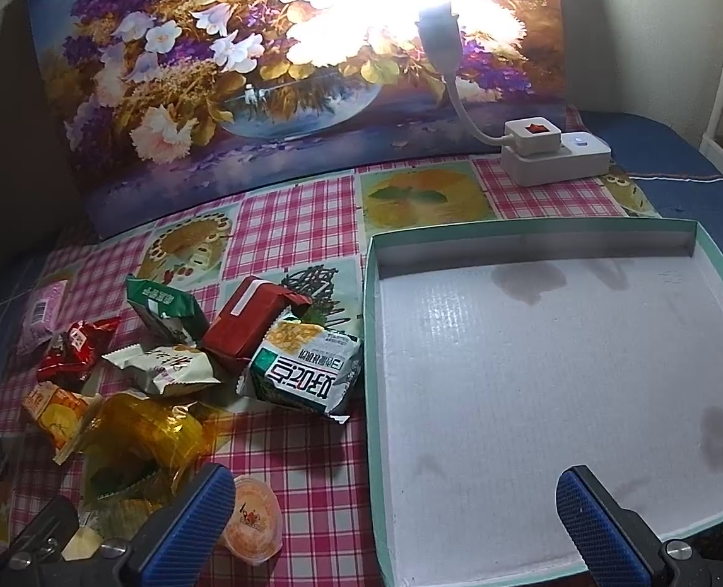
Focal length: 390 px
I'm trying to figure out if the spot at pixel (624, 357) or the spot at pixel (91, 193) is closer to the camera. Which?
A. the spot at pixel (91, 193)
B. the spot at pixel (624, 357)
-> B. the spot at pixel (624, 357)
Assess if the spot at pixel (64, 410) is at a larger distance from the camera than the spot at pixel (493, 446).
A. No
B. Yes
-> B. Yes
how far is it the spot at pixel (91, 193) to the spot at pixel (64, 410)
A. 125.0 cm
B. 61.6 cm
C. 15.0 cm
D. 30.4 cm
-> D. 30.4 cm
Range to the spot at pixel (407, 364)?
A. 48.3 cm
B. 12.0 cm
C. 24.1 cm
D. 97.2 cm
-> C. 24.1 cm
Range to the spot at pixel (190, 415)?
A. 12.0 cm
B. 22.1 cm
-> B. 22.1 cm
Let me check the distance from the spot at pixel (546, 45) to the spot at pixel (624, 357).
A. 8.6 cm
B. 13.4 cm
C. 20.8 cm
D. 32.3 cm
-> D. 32.3 cm
